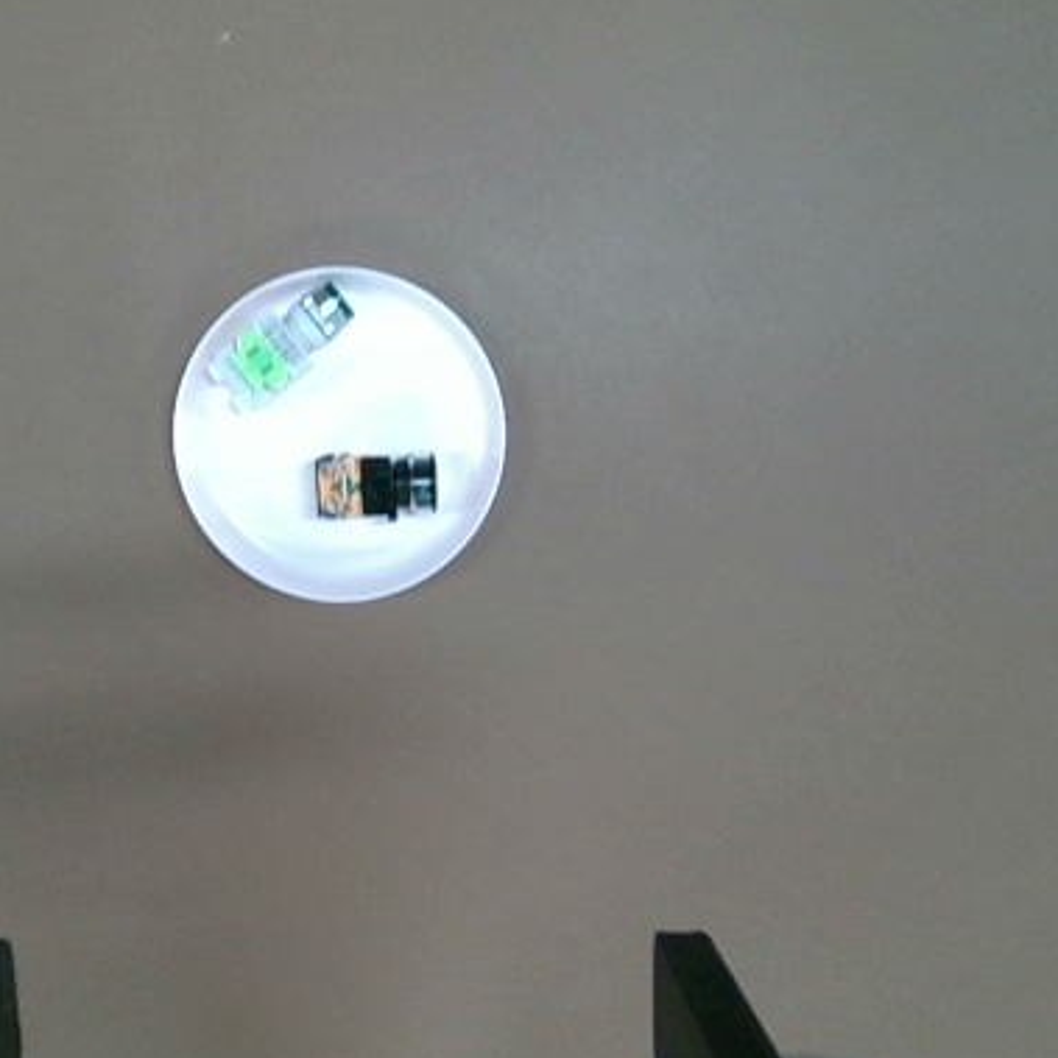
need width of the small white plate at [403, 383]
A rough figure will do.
7 inches.
